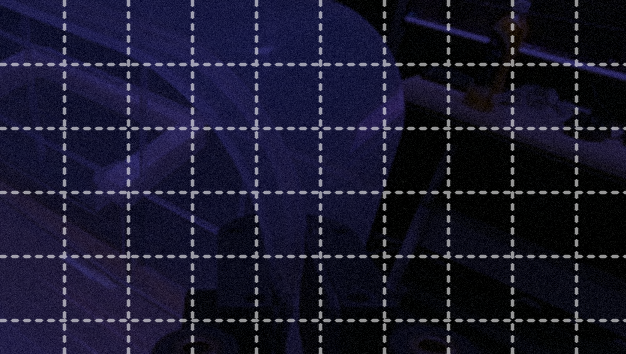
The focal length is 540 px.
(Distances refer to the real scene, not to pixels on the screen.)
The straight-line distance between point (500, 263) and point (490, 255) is 0.03 m.
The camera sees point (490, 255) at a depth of 1.58 m.
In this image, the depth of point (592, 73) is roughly 1.37 m.
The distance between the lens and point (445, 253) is 1.63 m.
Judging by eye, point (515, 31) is 1.13 m from the camera.
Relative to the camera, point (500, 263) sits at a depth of 1.58 m.
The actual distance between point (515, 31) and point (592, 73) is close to 0.35 m.
